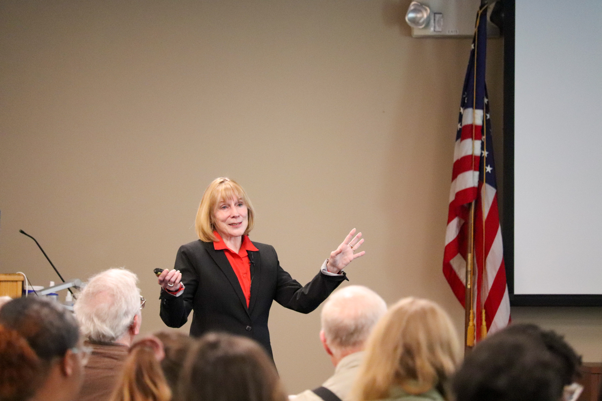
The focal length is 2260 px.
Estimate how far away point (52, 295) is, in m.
8.98
